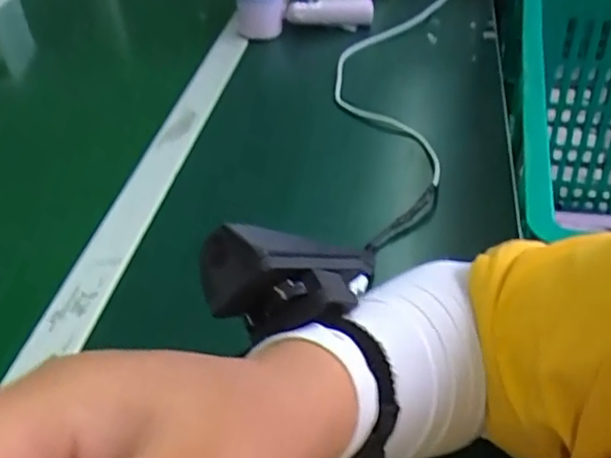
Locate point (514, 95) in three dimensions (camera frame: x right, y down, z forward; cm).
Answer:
(26.2, -16.7, 78.6)

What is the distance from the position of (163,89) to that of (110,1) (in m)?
0.218

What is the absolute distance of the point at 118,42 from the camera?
4.732 feet

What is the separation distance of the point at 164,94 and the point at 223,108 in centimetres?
64.8

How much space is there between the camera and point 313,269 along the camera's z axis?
0.226m

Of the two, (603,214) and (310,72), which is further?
(603,214)

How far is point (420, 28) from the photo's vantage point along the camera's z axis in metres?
0.722

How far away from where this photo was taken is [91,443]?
0.412ft

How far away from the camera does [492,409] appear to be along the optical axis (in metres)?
0.286

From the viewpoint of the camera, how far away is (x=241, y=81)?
822 mm

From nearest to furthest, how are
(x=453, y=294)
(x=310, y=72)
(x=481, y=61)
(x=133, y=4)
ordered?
(x=453, y=294), (x=481, y=61), (x=310, y=72), (x=133, y=4)

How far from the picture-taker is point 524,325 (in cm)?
26.0

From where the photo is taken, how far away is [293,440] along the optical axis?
0.525ft

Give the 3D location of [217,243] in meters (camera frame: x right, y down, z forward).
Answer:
(-0.032, 0.005, 0.222)

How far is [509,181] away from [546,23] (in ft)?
1.004

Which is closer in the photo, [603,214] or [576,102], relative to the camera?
[576,102]

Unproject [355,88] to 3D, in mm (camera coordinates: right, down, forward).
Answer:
(78, -218, 967)

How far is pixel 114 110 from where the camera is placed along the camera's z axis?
1573 millimetres

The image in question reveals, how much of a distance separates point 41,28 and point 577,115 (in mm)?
1288

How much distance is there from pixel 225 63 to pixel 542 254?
1.984 ft

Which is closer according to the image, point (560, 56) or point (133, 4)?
point (560, 56)

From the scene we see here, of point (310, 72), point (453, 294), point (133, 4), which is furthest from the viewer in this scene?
point (133, 4)

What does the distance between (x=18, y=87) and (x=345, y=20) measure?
2.276 ft
